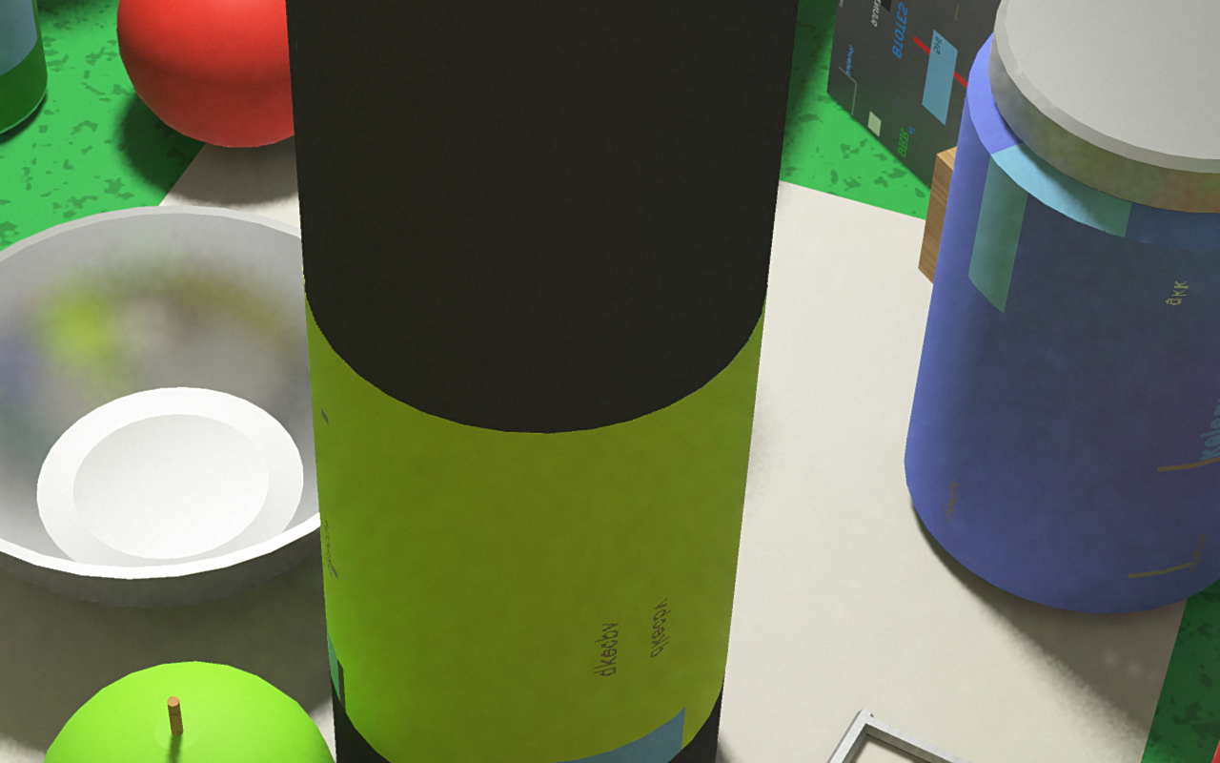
<question>Looking at this photo, what's the depth of the bowl at (155, 406) in cm? Answer in JSON.</question>
<answer>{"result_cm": 67.3}</answer>
<question>How far off is the spot at (524, 603) from the bowl at (155, 406) in cm? Answer in JSON.</question>
<answer>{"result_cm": 20.3}</answer>
<question>Which sits closer to the camera, the spot at (241, 484) or the spot at (524, 603), in this frame? Answer in JSON.</question>
<answer>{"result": "spot at (524, 603)"}</answer>
<question>Give the depth of the spot at (684, 330) relative to the camera. Use cm. Answer in JSON.</question>
<answer>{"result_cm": 45.9}</answer>
